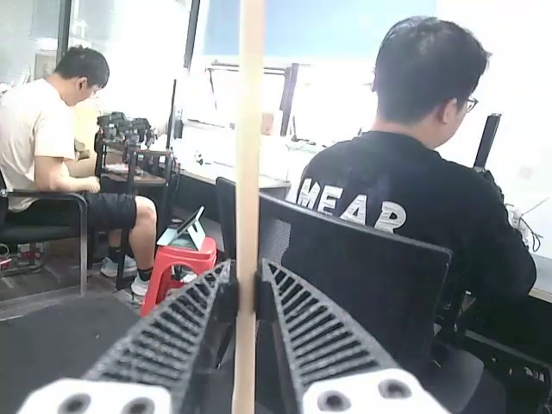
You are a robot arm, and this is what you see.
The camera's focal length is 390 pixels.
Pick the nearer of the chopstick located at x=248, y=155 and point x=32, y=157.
chopstick located at x=248, y=155
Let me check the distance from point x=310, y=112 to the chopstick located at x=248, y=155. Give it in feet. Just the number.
7.1
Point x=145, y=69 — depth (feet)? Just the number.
8.8
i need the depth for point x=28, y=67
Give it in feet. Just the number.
8.0
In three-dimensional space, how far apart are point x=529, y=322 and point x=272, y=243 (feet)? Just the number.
2.9
